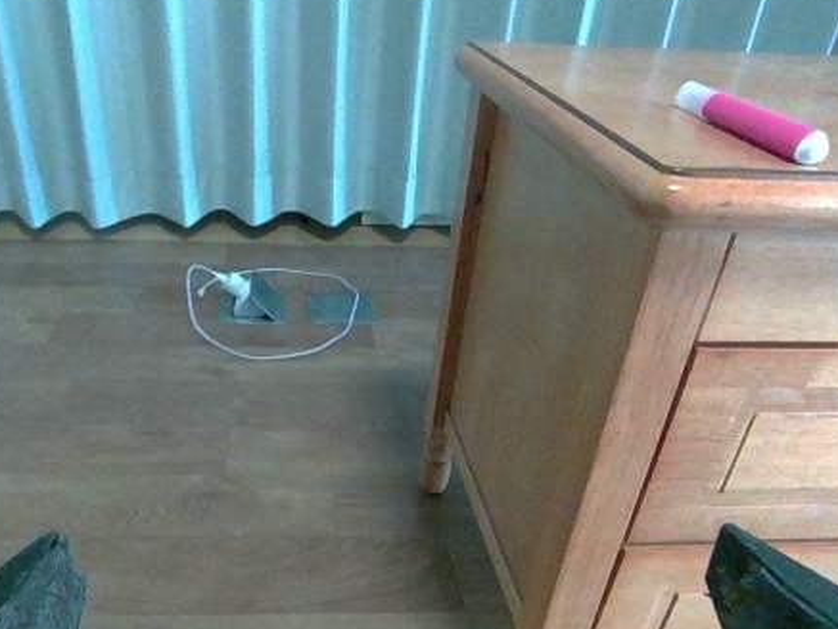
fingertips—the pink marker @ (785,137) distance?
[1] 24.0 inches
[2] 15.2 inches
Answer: [2] 15.2 inches
